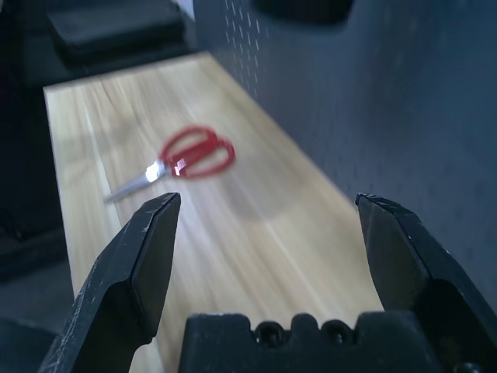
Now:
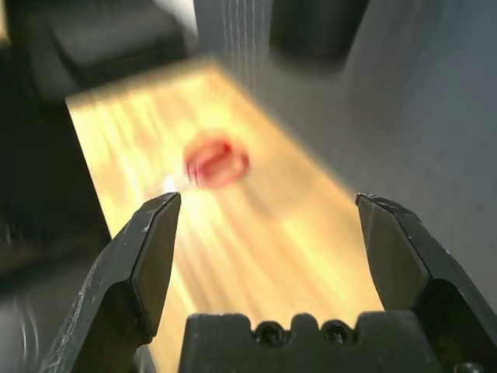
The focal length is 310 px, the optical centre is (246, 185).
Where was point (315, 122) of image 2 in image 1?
[312, 112]
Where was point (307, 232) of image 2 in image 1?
[294, 237]
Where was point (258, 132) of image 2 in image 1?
[248, 123]
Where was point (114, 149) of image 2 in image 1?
[87, 134]
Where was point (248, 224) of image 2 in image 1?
[227, 223]
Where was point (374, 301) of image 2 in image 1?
hidden
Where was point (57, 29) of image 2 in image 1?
[52, 14]
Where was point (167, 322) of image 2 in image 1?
hidden
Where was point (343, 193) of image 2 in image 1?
[339, 194]
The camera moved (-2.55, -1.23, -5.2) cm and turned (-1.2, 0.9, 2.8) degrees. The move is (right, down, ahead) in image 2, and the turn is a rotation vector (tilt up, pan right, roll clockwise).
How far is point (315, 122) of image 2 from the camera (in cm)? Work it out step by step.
Same point in image 1: (312, 112)
Lens distortion: small
Without the rotation = (312, 112) rotated by (1.2, -0.9, -2.8) degrees = (303, 102)
Shift in y = 102 − 122 = -20 px
Pixels from centre = 102 − 185 = -83 px
Depth = (focal length × move down − pixels from centre × move ahead) ÷ shift = (310 × (-1.23) − (-83) × (-5.2)) ÷ (-20) = (-381.3 − 431.6) ÷ (-20) = -812.9 ÷ (-20) = 40.6 cm
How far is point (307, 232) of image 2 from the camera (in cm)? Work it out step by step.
Same point in image 1: (294, 237)
Lens distortion: small
Without the rotation = (294, 237) rotated by (1.2, -0.9, -2.8) degrees = (291, 228)
Shift in x = 291 − 307 = -16 px
Pixels from centre = 291 − 246 = 45 px
Depth = (focal length × move right − pixels from centre × move ahead) ÷ shift = (310 × (-2.55) − 45 × (-5.2)) ÷ (-16) = (-790.5 − (-234)) ÷ (-16) = -556.5 ÷ (-16) = 34.8 cm
